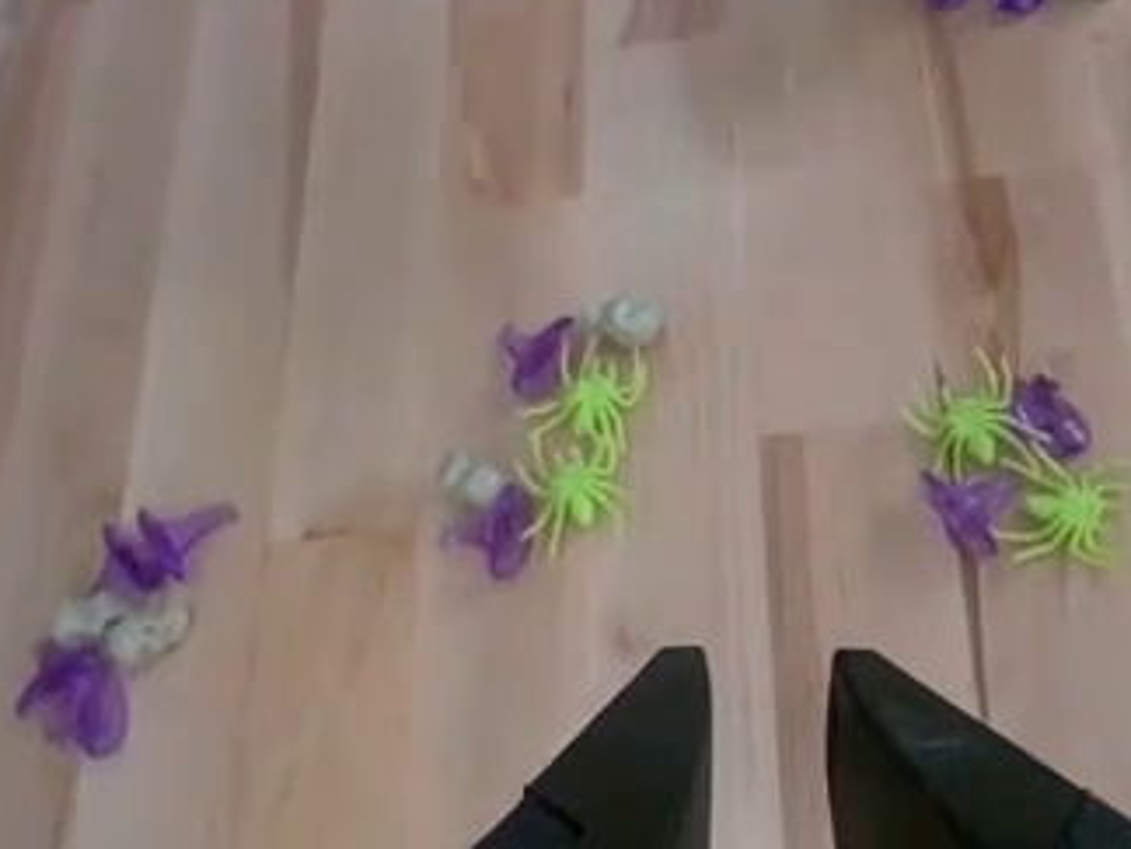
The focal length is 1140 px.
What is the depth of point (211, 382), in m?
0.317
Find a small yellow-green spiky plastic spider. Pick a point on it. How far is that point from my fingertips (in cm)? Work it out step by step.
Where the fingertips would meet: at (796, 717), depth ≈ 10.9 cm
Small yellow-green spiky plastic spider: at (965, 421), depth ≈ 26.1 cm
Ahead = object depth - fingertip depth = 26.1 - 10.9 = 15.2 cm
Right of the fingertips ≈ 5.4 cm
Down from the fingertips ≈ -4.2 cm
Total distance = sqrt(ahead^2 + right^2 + down^2) = sqrt(15.2^2 + 5.4^2 + (-4.2)^2) = 16.7 cm
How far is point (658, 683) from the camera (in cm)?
9.6
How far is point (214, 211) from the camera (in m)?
0.339
